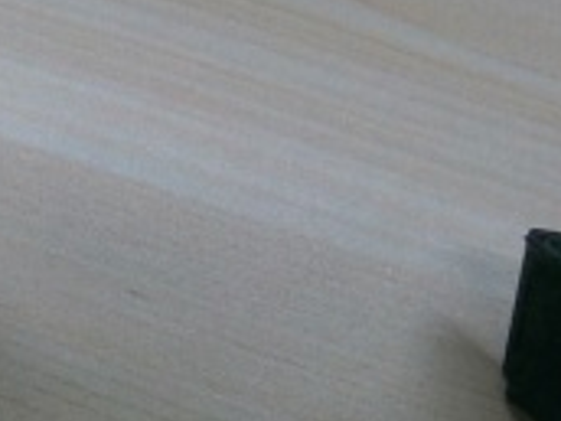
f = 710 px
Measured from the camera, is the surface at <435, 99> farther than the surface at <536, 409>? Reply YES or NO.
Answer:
YES.
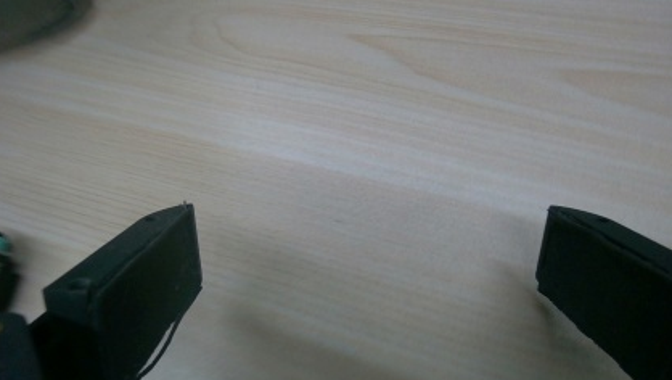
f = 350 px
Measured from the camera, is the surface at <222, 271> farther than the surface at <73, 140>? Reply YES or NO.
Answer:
NO.
